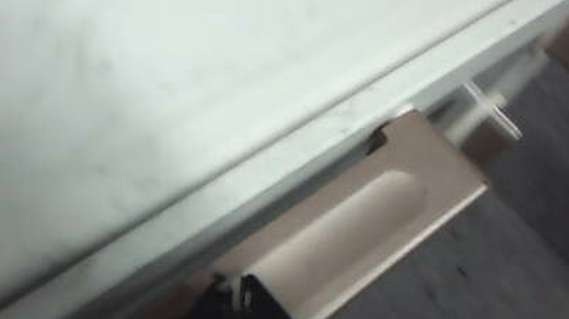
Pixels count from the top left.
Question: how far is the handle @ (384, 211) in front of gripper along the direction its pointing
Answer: 0.9 centimetres

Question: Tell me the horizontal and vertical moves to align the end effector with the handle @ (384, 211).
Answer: 3.1 centimetres right, 0.9 centimetres up

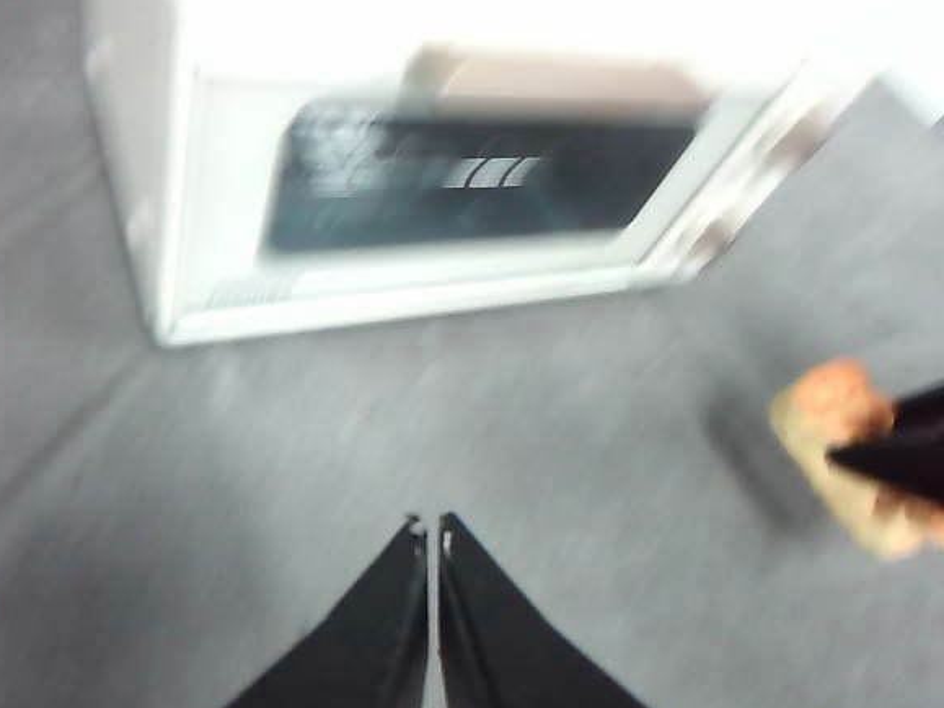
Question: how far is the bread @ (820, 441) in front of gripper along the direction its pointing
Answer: 23.2 centimetres

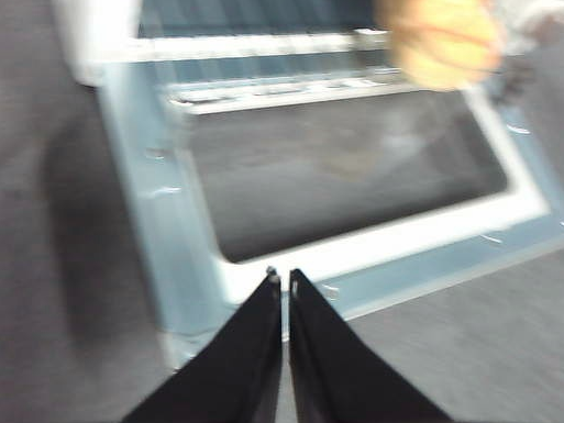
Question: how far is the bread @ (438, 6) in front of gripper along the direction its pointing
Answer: 17.8 centimetres

